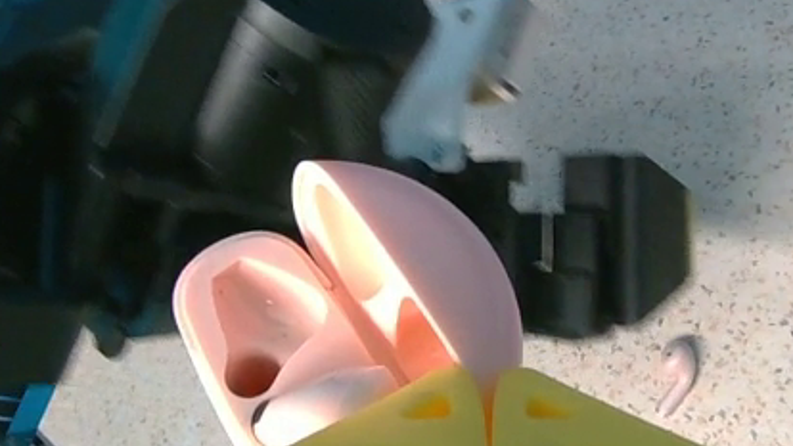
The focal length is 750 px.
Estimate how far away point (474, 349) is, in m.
0.091
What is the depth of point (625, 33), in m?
0.429
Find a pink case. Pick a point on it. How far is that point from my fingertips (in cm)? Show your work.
Where the fingertips would meet: at (490, 410), depth ≈ 9.3 cm
Pink case: at (295, 335), depth ≈ 11.3 cm
Forward = object depth - fingertip depth = 11.3 - 9.3 = 2.0 cm
Right of the fingertips ≈ -2.9 cm
Down from the fingertips ≈ -0.4 cm
Distance = sqrt(forward^2 + right^2 + down^2) = sqrt(2.0^2 + (-2.9)^2 + (-0.4)^2) = 3.5 cm
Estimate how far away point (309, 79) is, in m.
0.168
